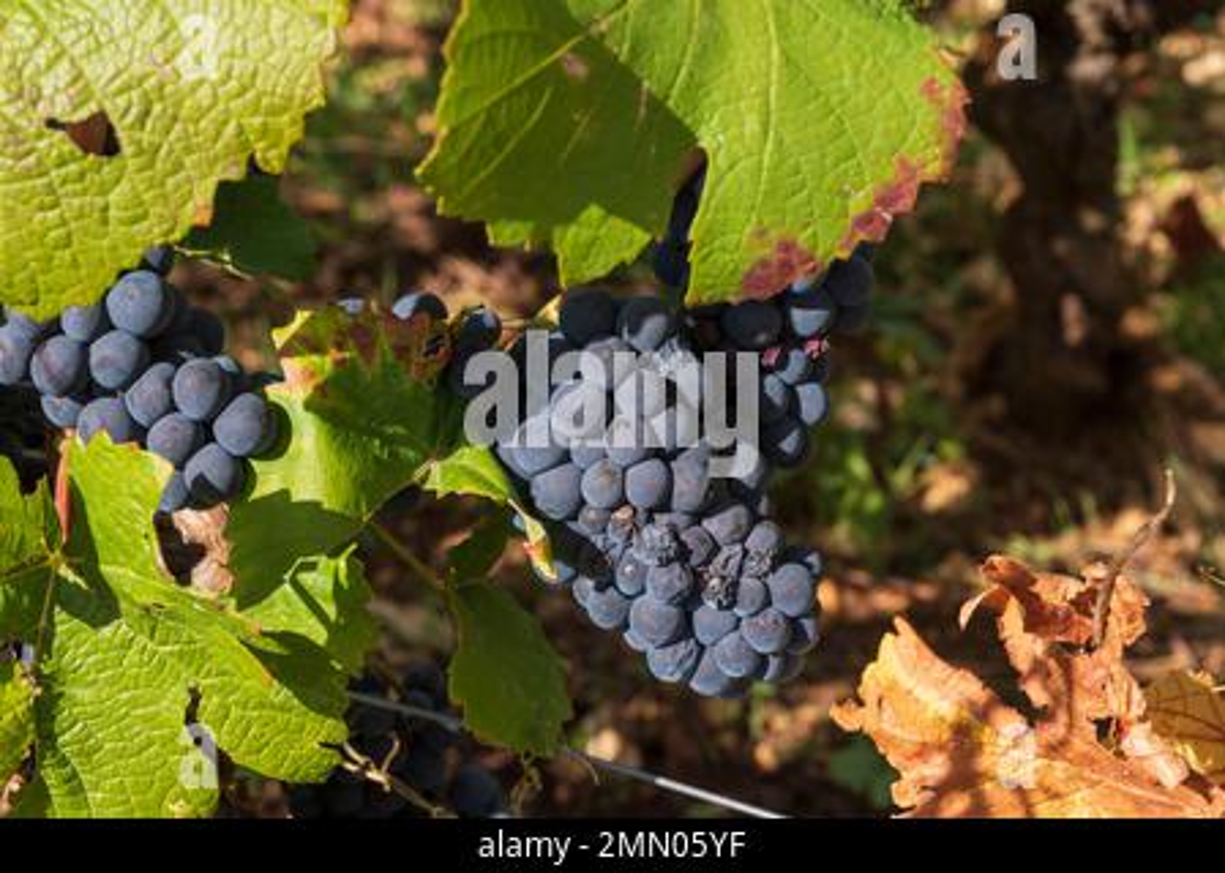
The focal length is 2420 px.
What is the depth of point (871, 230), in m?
0.61
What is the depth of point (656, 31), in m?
0.59
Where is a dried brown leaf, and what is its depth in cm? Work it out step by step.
Location: (994, 748)
Edge pixels: (847, 702), (1218, 817)
Span in the image = √((1218 - 847)² + (817 - 702)²) = 388 px
True span ≈ 10.5 cm
Distance from the camera = focal length · true span / span in the image = 2420 · 10.5 / 388 = 65.5 cm
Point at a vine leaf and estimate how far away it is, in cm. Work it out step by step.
Location: (339, 440)
Edge pixels: (244, 604), (416, 320)
Span in the image = √((416 - 244)² + (604 - 320)²) = 332 px
True span ≈ 8.7 cm
Distance from the camera = focal length · true span / span in the image = 2420 · 8.7 / 332 = 63.4 cm
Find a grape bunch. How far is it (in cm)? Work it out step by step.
Location: (658, 508)
Edge pixels: (560, 309), (751, 680)
Span in the image = √((751 - 560)² + (680 - 309)²) = 417 px
True span ≈ 11.0 cm
Distance from the camera = focal length · true span / span in the image = 2420 · 11.0 / 417 = 63.8 cm
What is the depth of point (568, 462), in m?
0.63
